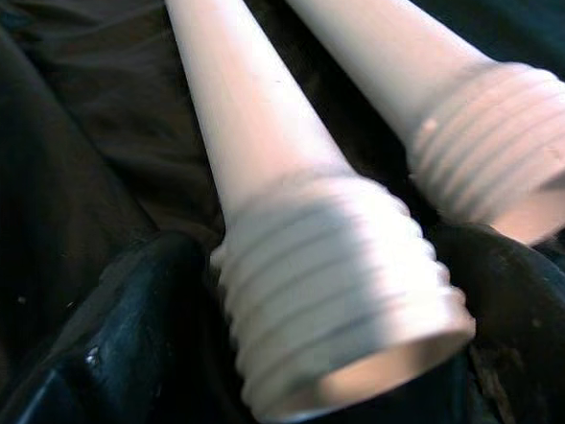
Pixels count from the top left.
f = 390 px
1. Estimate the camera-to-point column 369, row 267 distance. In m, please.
0.062 metres
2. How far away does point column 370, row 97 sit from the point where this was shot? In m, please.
0.118 metres
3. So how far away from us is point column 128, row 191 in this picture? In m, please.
0.112 metres
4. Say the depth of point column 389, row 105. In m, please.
0.107 metres
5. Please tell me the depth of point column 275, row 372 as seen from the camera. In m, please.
0.061 metres
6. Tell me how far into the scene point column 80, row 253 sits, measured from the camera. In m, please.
0.096 metres
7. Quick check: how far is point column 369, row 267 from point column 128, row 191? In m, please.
0.079 metres
